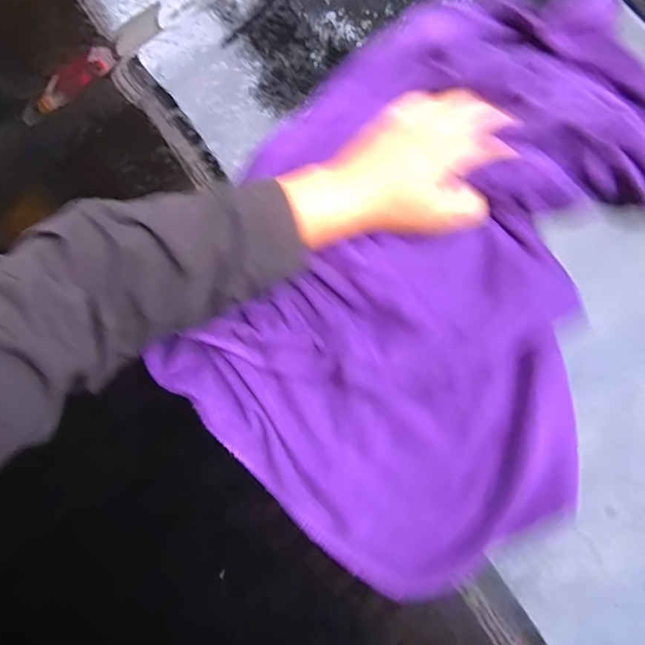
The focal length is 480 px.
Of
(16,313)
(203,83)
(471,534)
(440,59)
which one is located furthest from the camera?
(203,83)

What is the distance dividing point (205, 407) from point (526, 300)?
0.285m

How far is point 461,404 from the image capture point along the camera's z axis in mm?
400

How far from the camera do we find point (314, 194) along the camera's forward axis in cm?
39.0

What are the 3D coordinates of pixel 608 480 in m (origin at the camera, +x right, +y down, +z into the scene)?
(0.222, 0.122, 0.405)

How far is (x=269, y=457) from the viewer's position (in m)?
0.416

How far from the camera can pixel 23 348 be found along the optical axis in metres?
0.257

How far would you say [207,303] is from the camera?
1.213 ft

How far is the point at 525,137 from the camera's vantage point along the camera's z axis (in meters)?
0.430

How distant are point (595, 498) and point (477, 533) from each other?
9.8 cm

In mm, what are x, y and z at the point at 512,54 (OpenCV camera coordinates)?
(173, -247, 436)

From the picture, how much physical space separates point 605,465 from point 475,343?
0.453ft

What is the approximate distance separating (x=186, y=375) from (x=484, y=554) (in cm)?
28.0

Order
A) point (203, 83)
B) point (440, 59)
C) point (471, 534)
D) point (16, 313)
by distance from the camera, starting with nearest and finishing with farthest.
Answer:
point (16, 313) < point (471, 534) < point (440, 59) < point (203, 83)

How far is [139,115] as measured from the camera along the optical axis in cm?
48.9

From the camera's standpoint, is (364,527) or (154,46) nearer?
(364,527)

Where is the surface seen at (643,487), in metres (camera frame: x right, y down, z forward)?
(0.249, 0.126, 0.405)

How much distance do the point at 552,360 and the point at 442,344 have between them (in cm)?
8.5

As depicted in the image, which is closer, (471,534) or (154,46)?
(471,534)

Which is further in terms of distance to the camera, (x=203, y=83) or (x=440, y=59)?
(x=203, y=83)

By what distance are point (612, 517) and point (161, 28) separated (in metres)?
0.640

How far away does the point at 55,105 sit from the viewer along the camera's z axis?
1.657ft

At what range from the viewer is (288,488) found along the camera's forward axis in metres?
0.410
